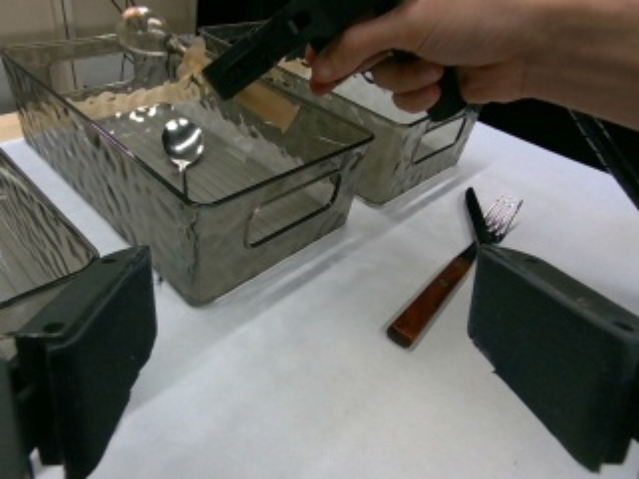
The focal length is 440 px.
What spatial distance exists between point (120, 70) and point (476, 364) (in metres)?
0.39

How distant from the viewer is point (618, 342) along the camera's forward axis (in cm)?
6.5

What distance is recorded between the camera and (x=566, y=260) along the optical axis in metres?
0.37

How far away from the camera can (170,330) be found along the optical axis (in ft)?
0.78

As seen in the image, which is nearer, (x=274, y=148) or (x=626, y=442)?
(x=626, y=442)

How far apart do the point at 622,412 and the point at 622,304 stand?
1.059ft

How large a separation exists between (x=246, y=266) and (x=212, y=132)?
0.20 m

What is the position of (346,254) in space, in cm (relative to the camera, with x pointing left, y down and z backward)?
(-1.9, 1.1, -32.0)

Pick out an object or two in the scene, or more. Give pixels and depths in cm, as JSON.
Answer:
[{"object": "fork", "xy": [456, 270], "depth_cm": 31.5}]

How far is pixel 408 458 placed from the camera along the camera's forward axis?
0.691ft

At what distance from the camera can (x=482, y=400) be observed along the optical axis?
0.24m

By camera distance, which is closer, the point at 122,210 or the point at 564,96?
the point at 564,96

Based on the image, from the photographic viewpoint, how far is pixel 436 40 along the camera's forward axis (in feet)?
0.72

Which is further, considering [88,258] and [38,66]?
[38,66]

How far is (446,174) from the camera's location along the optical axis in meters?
0.45

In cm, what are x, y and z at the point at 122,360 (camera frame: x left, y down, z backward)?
(3.5, 2.1, -7.4)

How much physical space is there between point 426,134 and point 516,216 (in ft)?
0.39

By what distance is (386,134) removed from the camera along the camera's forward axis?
33.6 cm
